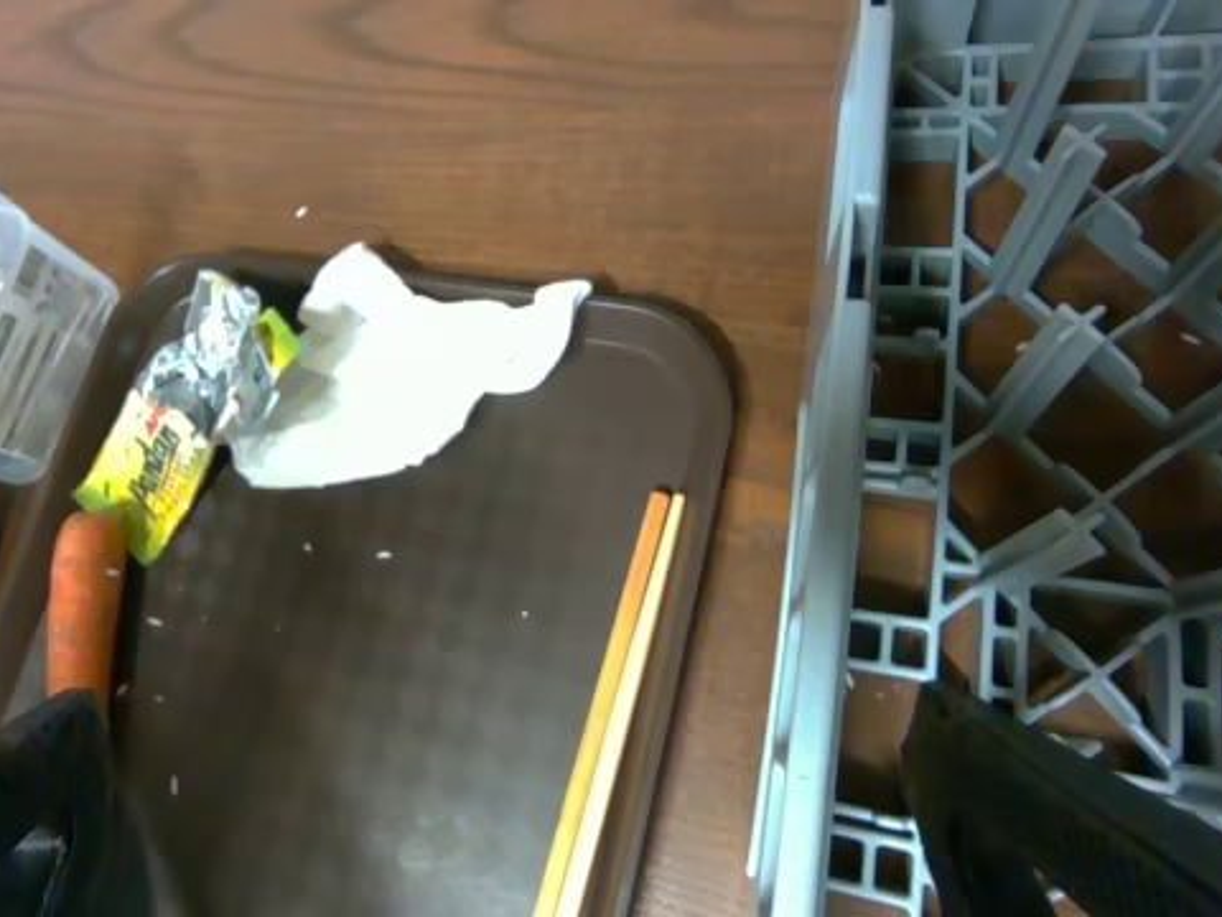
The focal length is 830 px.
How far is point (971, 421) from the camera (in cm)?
28.2
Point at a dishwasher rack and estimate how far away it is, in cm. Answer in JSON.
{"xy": [1065, 67], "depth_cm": 25.9}
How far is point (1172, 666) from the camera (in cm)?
24.1
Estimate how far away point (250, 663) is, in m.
0.341
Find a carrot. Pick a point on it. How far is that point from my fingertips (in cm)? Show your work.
Where the fingertips would meet: pixel (515, 757), depth ≈ 9.5 cm
Carrot: pixel (92, 548), depth ≈ 35.2 cm
Ahead = object depth - fingertip depth = 35.2 - 9.5 = 25.7 cm
Right of the fingertips ≈ -18.1 cm
Down from the fingertips ≈ 0.6 cm
Distance = sqrt(ahead^2 + right^2 + down^2) = sqrt(25.7^2 + (-18.1)^2 + 0.6^2) = 31.4 cm
